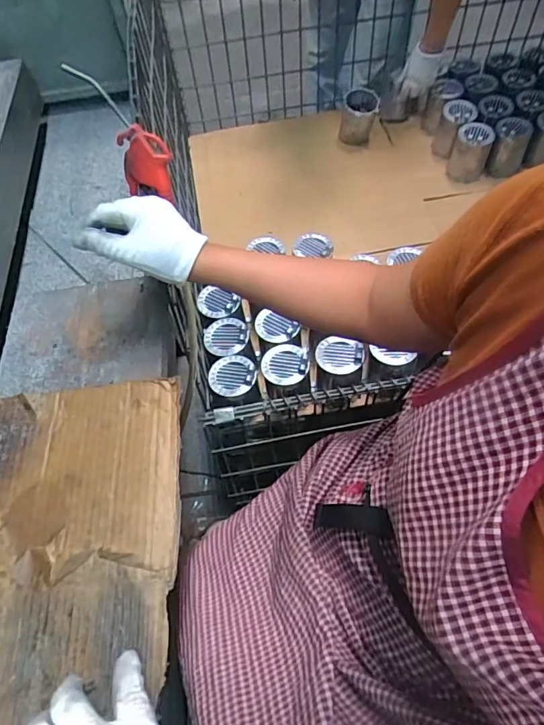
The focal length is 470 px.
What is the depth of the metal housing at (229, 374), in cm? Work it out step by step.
Edge pixels: (207, 376), (257, 376)
Physical size ≈ 9.0 cm
Size in pixels = 257 - 207 = 50 px
Depth = focal length * physical size / size in pixels = 470 * 9.0 / 50 = 84.6 cm
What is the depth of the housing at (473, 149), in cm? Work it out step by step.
Edge pixels: (480, 122), (459, 183)
Physical size ≈ 16.0 cm
Size in pixels = sqrt((480 - 459)^2 + (183 - 122)^2) = 65 px
Depth = focal length * physical size / size in pixels = 470 * 16.0 / 65 = 115.7 cm
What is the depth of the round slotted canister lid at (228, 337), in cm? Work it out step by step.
Edge pixels: (203, 337), (249, 337)
Physical size ≈ 8.9 cm
Size in pixels = 249 - 203 = 46 px
Depth = focal length * physical size / size in pixels = 470 * 8.9 / 46 = 90.9 cm
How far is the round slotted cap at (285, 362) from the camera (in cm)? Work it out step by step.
Edge pixels: (260, 365), (309, 365)
Physical size ≈ 8.9 cm
Size in pixels = 309 - 260 = 49 px
Depth = focal length * physical size / size in pixels = 470 * 8.9 / 49 = 85.4 cm
